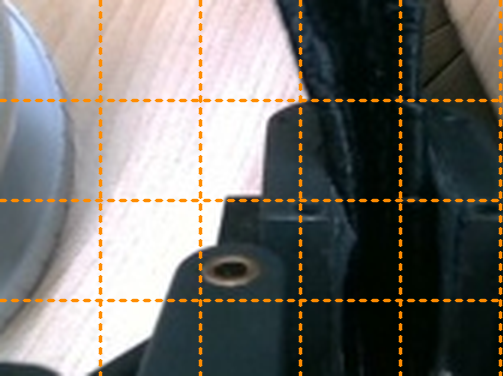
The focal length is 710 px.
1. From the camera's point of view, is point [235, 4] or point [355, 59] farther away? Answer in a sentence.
Of point [355, 59] and point [235, 4], the one sitting further away is point [235, 4].
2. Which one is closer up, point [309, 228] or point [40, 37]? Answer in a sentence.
Checking point [309, 228] against point [40, 37], the one with less depth is point [309, 228].
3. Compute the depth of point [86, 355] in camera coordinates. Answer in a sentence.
Point [86, 355] lies at roughly 0.225 meters from the camera.
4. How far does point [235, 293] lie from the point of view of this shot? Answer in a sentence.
Measured from the camera, point [235, 293] is 0.070 meters away.
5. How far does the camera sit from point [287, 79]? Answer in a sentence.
Looking through the camera, point [287, 79] is about 0.261 meters away.
